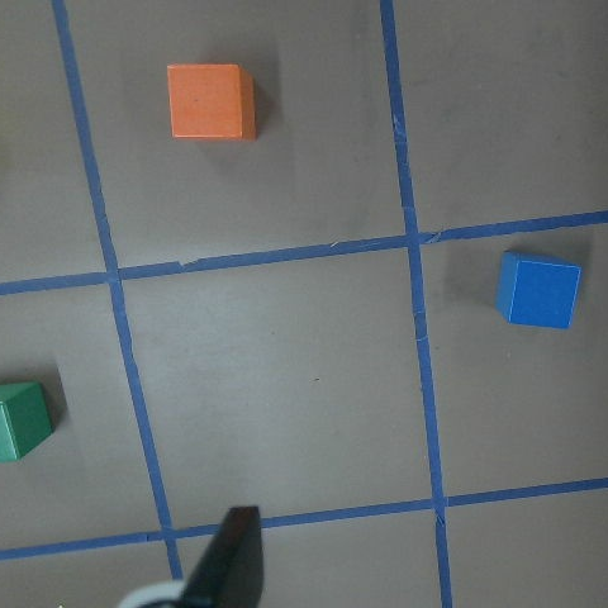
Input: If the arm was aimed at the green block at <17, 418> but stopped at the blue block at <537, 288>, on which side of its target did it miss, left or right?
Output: Right
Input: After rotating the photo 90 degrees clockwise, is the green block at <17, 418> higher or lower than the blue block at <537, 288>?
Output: Higher
